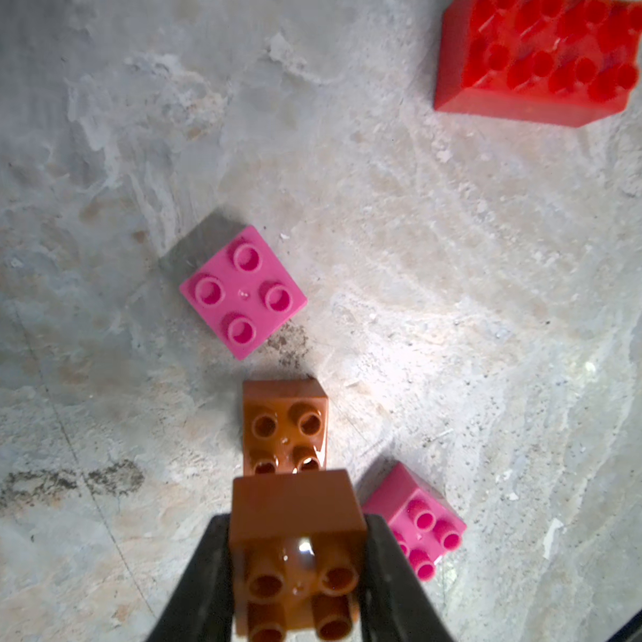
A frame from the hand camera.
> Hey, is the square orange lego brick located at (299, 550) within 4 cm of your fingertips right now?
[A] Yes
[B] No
[A]
